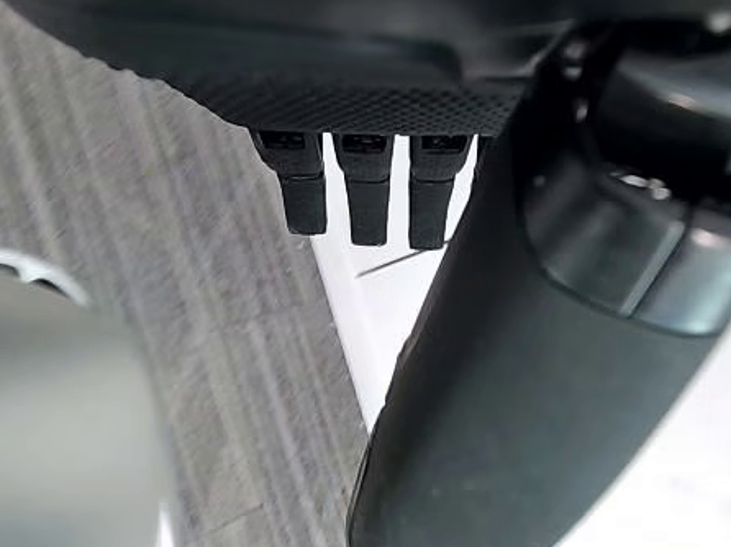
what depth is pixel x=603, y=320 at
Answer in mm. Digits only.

44

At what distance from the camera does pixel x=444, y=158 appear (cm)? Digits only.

12.3

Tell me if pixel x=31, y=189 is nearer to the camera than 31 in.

yep

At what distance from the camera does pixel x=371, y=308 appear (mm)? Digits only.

565

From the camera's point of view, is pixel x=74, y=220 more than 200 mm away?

yep

